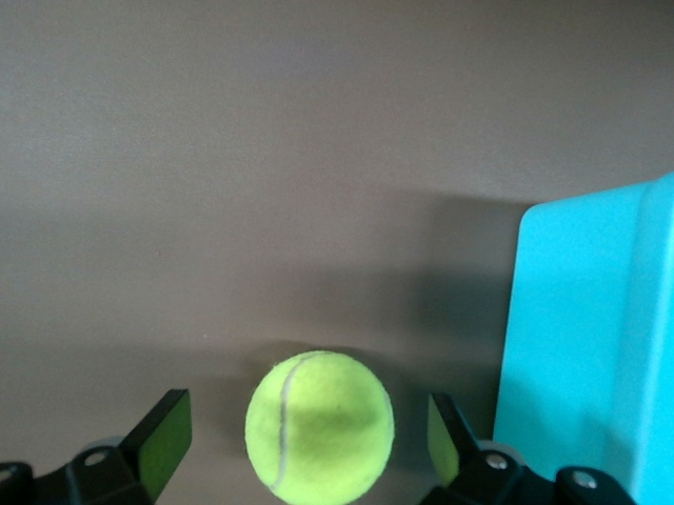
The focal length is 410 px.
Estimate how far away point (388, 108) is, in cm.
20.8
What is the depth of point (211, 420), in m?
0.213
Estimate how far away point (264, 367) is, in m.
0.213
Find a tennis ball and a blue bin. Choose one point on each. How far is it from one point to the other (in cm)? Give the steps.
Tennis ball: at (319, 425), depth ≈ 16.6 cm
Blue bin: at (590, 347), depth ≈ 15.4 cm
Gap across the image ≈ 10.9 cm
Depth gap = 16.6 - 15.4 = 1.2 cm
Straight-line distance = sqrt(gap across the image^2 + depth gap^2) = sqrt(10.9^2 + 1.2^2) = 11.0 cm
